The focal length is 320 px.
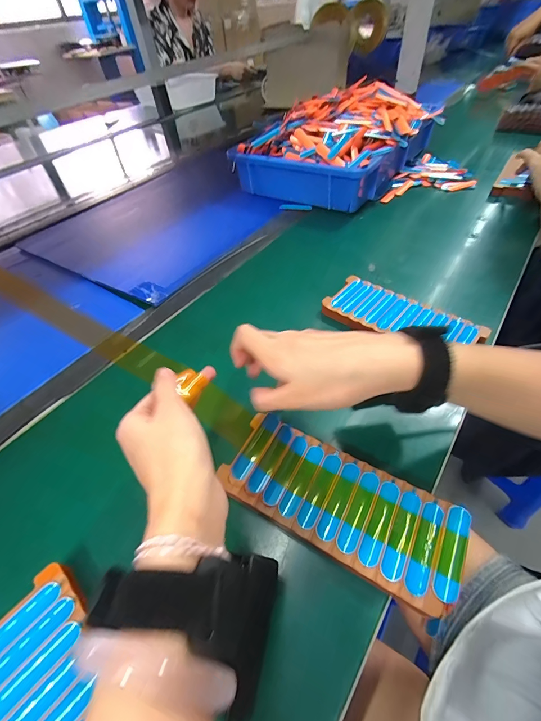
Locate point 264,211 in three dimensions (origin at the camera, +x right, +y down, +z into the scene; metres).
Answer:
(-0.012, -0.282, 0.601)

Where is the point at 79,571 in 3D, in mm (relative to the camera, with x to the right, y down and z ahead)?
(-144, 159, 239)

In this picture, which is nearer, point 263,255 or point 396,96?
point 263,255

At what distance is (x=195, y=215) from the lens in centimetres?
61.3

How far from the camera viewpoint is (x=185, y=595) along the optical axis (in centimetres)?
13.2

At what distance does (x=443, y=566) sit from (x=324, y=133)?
64.1 centimetres

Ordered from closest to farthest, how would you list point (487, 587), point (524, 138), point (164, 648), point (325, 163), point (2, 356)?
1. point (164, 648)
2. point (487, 587)
3. point (2, 356)
4. point (325, 163)
5. point (524, 138)

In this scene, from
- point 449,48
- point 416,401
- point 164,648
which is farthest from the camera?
point 449,48

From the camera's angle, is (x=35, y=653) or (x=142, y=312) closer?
(x=35, y=653)

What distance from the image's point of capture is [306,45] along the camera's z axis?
1.012 meters

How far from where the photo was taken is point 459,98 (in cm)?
117.5

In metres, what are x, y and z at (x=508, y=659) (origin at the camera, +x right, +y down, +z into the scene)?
(0.210, 0.264, 0.279)

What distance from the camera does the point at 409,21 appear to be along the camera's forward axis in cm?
61.9

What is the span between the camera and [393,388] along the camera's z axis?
19.2cm

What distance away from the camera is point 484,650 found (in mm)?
294

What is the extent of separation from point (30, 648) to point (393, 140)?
75.6 centimetres

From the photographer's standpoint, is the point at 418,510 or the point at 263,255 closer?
the point at 418,510

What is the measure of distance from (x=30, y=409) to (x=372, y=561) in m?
0.353

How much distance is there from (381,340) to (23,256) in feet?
2.116

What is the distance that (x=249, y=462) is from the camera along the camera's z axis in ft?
0.816

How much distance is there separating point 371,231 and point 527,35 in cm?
233.0

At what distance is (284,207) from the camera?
2.016 ft

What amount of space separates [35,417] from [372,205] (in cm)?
60.4
